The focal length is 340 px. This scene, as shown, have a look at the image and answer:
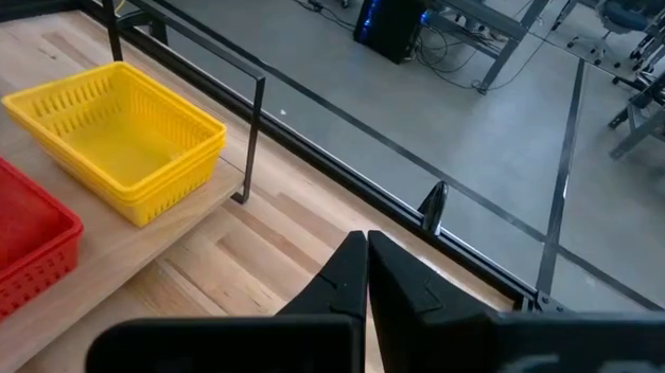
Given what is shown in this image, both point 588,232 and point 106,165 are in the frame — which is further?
point 588,232

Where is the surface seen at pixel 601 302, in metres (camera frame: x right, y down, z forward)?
(1.345, 0.581, 1.687)

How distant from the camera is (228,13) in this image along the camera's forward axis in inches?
107.27

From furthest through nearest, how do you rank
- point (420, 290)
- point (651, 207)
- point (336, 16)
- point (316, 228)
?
point (336, 16)
point (651, 207)
point (316, 228)
point (420, 290)

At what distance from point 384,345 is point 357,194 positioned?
1.318 ft

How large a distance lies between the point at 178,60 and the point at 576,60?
16.019 feet

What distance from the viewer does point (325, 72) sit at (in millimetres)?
2493

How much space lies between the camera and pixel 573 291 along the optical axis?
1.689 m

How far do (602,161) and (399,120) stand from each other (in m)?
1.739

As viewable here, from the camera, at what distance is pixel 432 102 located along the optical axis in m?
2.603

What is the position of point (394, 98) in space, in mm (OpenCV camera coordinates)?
(448, -644, 2509)

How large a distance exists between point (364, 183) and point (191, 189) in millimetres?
230

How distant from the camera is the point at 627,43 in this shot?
3.649 meters

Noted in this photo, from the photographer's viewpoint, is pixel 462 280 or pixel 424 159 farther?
pixel 424 159

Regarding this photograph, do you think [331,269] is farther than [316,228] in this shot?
No

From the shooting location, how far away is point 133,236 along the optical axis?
0.316 m

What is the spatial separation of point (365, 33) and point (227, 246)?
289.4 cm

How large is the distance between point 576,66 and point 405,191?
350.2 cm

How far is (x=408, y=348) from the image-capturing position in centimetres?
6.5

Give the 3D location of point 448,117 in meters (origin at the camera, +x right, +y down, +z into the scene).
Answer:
(0.847, -0.508, 2.516)

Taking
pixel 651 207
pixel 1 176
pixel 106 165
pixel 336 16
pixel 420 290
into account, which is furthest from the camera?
pixel 336 16

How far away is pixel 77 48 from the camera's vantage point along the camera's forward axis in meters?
0.539

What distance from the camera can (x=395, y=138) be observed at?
7.157 ft
